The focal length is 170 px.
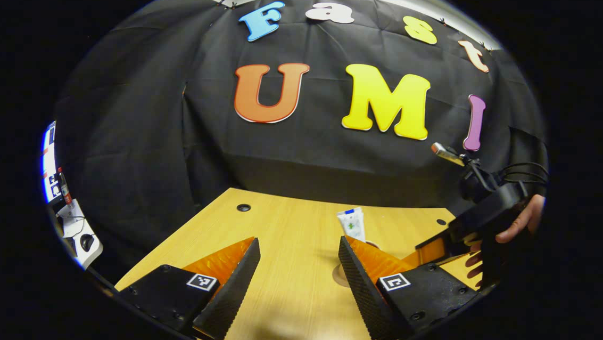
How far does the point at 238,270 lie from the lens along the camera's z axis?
0.279 feet

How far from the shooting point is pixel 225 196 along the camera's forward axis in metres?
0.652

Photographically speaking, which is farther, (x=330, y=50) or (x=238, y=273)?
(x=330, y=50)

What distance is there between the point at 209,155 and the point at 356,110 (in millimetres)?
650

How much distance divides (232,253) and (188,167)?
0.779 meters

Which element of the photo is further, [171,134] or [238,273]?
[171,134]

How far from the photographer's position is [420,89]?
0.479 m

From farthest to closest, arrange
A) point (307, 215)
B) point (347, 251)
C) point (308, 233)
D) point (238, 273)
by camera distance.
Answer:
point (307, 215), point (308, 233), point (347, 251), point (238, 273)

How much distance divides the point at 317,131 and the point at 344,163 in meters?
0.168

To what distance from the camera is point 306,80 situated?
0.557 m

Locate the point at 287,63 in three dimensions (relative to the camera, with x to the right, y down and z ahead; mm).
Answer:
(-58, -473, 547)

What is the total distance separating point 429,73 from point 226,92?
0.858 meters

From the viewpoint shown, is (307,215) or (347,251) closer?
(347,251)

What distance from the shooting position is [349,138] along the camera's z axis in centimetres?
59.6

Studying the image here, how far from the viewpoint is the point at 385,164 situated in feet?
1.976

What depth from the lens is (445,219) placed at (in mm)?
555

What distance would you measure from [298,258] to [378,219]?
1.156 feet

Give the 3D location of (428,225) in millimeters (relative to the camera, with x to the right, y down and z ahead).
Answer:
(519, 255, 518)

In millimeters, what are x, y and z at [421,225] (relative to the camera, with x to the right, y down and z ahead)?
(472, 247, 518)

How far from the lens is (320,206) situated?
0.677 m

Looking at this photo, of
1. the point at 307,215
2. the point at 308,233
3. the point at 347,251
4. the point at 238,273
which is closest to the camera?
the point at 238,273

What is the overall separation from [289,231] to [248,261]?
1.397 feet

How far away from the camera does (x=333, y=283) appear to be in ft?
1.028
